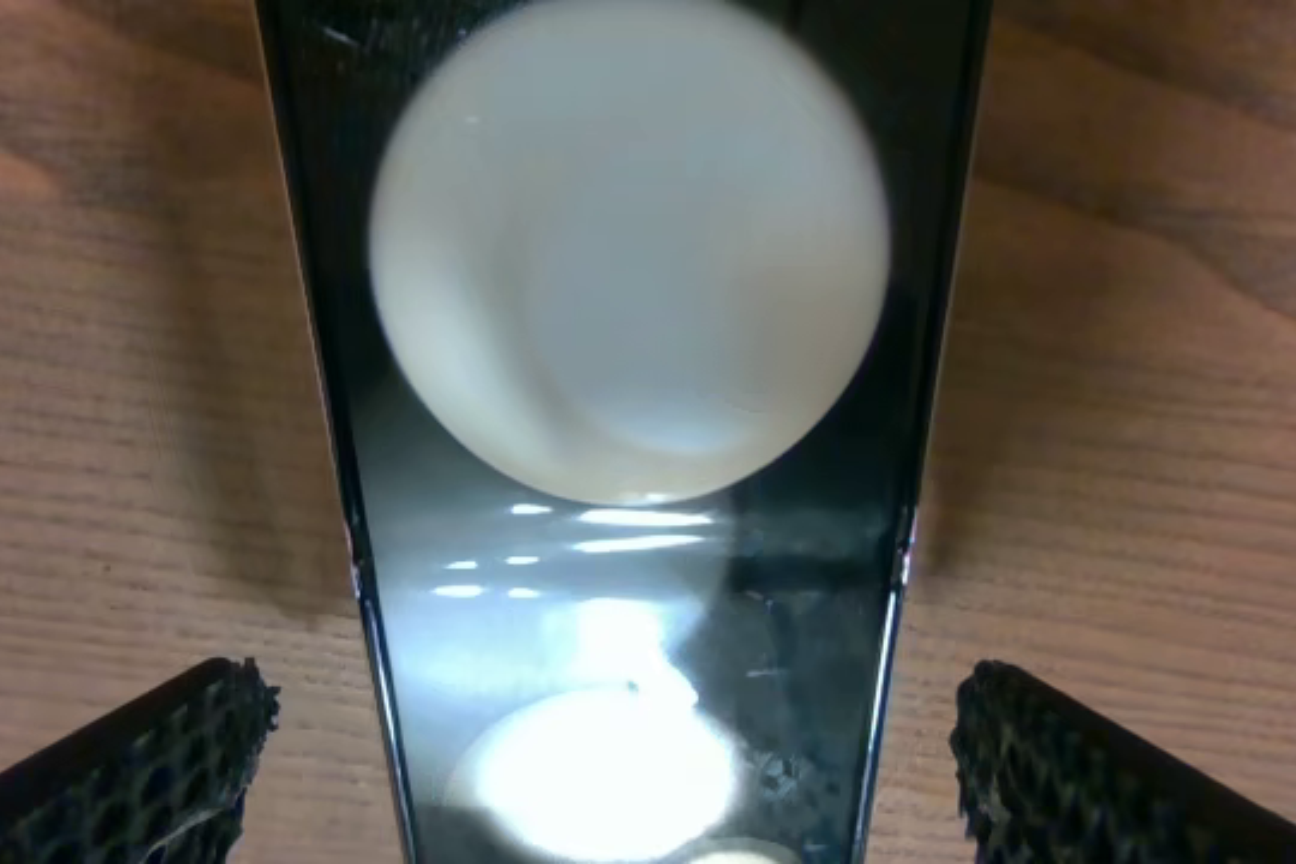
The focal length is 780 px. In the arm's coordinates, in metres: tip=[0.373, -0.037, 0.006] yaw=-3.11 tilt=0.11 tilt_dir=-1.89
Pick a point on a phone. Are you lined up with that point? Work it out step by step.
Phone: pixel (634, 656)
Going straight down, the gripper lands at: (605, 640)
Error right in the image ≈ 0.004 m
Error up in the image ≈ -0.002 m
Image right, in the arm's axes = (cos(yaw), sin(yaw)) = (cos(-3.11), sin(-3.11)) = (-1.000, -0.032)
Image up, in the arm's axes = (-sin(yaw), cos(yaw)) = (0.032, -1.000)
Move = error right × image right + error up × image up = 0.004 × (-1.000, -0.032) + (-0.002) × (0.032, -1.000) = (-0.004, 0.002) m
Goal = tip + move = (0.373, -0.037) + (-0.004, 0.002) = (0.369, -0.035) m
Length of the move = √((-0.004)² + 0.002²) = 0.004 m
Lined up (within 0.02 m)? 0.004 < 0.02, so yes
